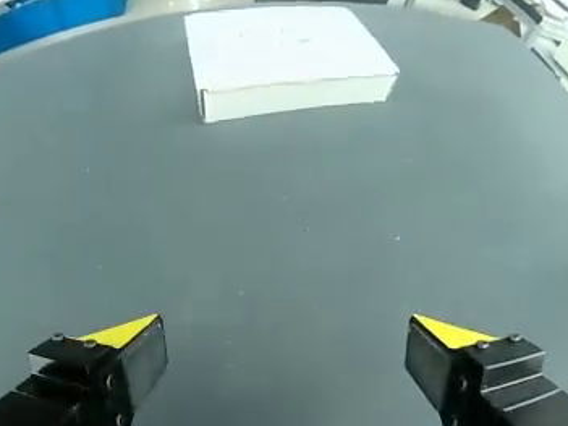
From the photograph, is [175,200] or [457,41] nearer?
[175,200]

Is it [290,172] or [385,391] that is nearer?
[385,391]

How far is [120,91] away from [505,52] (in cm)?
64.5

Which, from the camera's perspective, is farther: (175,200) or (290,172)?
(290,172)

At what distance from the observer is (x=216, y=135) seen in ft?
0.990

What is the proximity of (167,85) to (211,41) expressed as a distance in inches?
2.57

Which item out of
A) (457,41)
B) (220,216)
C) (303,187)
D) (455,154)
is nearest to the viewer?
(220,216)

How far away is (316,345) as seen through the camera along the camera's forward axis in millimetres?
222

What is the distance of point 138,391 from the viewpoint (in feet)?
0.290

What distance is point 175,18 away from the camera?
0.399m

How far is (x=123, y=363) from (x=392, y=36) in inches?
20.00

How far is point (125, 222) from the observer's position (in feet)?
0.818

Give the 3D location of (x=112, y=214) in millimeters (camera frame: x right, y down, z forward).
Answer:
(-138, 2, 251)

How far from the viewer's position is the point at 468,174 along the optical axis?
0.319m

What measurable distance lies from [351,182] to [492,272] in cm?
15.6

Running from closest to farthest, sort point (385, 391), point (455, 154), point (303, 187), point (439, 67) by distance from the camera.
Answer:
point (385, 391) → point (303, 187) → point (455, 154) → point (439, 67)

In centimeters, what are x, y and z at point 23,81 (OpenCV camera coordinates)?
(-33.5, -16.5, 31.8)

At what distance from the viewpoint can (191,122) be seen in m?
0.307

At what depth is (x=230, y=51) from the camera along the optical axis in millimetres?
308

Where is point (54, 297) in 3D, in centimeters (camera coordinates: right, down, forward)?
(-17.4, 6.5, 21.1)

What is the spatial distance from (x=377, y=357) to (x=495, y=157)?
272 millimetres

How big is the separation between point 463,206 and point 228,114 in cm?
24.1

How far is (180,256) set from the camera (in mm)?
242
